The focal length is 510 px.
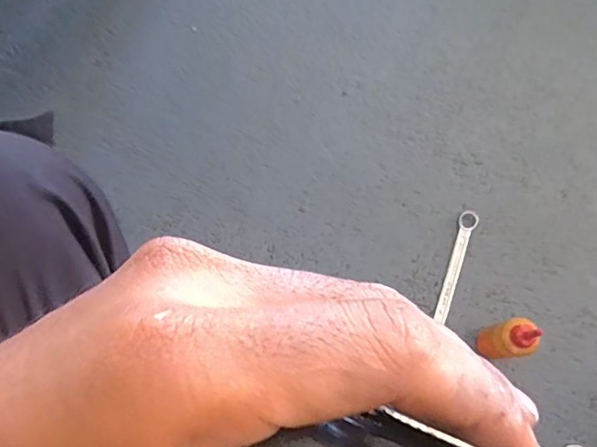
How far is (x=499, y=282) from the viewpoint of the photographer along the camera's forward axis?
0.706 m

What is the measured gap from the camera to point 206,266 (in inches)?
4.42

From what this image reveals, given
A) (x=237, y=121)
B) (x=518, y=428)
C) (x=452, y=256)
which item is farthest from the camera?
(x=237, y=121)

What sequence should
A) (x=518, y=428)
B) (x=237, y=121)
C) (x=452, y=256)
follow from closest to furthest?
(x=518, y=428) → (x=452, y=256) → (x=237, y=121)

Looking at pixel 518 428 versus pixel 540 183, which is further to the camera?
pixel 540 183

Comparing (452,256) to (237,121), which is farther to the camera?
(237,121)

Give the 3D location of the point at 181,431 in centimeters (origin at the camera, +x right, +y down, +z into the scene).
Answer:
(-2.0, 3.5, 8.6)

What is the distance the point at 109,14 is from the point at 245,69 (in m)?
0.263

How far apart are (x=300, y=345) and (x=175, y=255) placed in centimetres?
3.7

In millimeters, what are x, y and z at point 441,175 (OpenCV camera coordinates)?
(215, -72, 757)

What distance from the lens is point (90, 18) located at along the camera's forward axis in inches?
34.34

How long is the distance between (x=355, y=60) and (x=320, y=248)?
32.1 centimetres

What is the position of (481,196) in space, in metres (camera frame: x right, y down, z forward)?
(0.269, -0.039, 0.740)

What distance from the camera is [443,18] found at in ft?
2.740

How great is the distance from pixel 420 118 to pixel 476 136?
0.089 m

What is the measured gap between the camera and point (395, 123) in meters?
0.796

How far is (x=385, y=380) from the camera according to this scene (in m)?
0.093

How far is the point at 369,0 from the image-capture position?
2.822 feet

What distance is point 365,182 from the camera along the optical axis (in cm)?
76.3

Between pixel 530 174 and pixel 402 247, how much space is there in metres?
0.222

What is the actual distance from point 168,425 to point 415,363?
1.75 inches

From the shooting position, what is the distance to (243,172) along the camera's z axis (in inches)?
29.95

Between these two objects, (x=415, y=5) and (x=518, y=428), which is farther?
(x=415, y=5)
